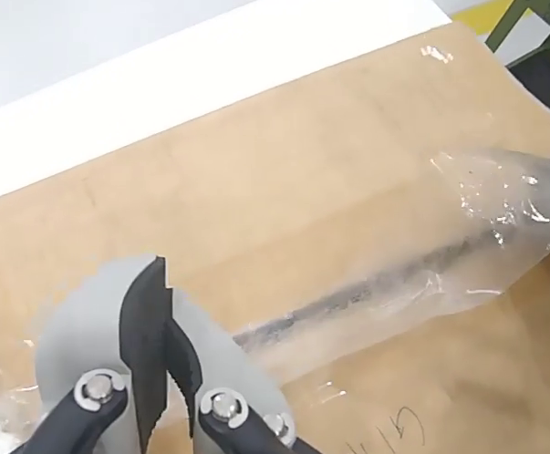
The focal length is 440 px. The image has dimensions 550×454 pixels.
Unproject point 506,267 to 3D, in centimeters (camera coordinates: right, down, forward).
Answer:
(10.3, 1.9, 22.1)

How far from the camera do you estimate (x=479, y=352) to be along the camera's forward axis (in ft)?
0.679

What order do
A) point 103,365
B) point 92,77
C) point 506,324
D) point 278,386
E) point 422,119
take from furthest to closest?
point 92,77 > point 422,119 > point 506,324 > point 278,386 > point 103,365

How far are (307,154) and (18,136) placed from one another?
1.038 feet

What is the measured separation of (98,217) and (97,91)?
0.923 feet

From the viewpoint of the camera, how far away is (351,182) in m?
0.238

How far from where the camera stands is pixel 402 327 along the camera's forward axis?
207 millimetres

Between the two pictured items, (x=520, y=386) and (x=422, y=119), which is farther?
(x=422, y=119)

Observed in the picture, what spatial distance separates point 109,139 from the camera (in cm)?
41.8

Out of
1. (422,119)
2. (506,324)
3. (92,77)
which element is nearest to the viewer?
(506,324)

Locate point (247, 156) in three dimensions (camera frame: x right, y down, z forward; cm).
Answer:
(-1.5, -3.7, 23.9)

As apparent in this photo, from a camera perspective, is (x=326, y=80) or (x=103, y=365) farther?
(x=326, y=80)

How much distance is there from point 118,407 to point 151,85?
424mm

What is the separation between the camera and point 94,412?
3.07 inches

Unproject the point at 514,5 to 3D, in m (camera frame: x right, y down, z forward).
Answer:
(0.421, -0.392, 0.919)

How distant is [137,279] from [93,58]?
4.301ft

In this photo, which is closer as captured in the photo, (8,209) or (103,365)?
(103,365)

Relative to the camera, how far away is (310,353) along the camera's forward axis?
7.58 inches

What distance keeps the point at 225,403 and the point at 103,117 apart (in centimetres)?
40.4

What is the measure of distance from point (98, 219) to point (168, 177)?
0.139 ft

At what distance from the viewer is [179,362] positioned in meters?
0.109

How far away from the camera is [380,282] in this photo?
0.685 ft

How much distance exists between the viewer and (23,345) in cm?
17.2
